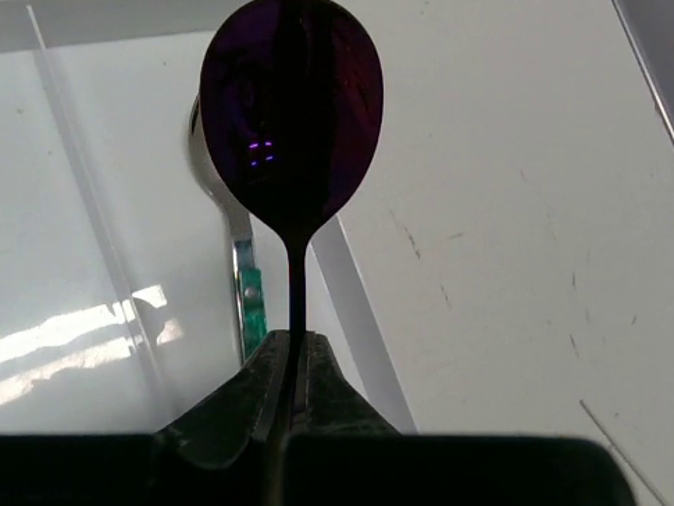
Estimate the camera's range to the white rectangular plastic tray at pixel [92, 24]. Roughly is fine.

Approximately 26 cm.

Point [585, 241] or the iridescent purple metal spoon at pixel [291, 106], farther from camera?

Point [585, 241].

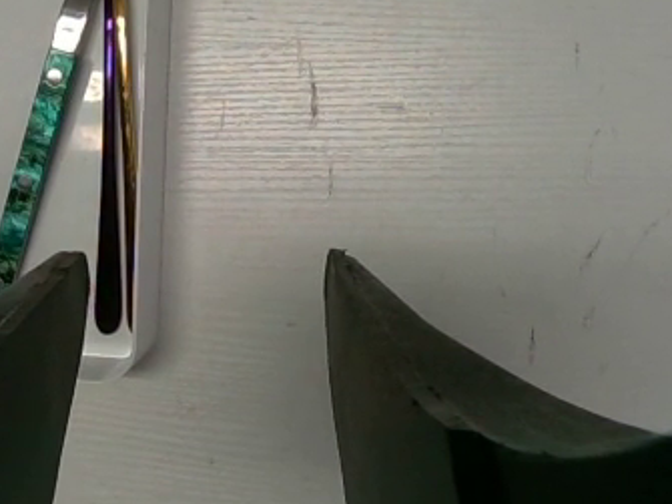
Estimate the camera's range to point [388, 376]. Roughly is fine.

Approximately 9 cm.

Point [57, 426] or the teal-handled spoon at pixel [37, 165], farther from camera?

The teal-handled spoon at pixel [37, 165].

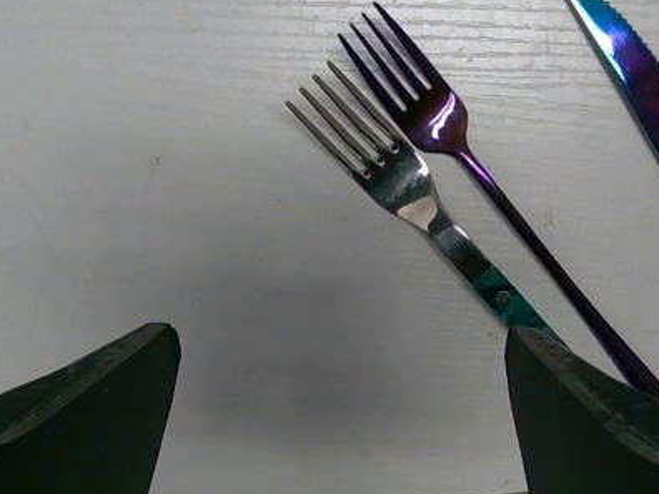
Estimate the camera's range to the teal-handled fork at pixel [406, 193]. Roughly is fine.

Approximately 25 cm.

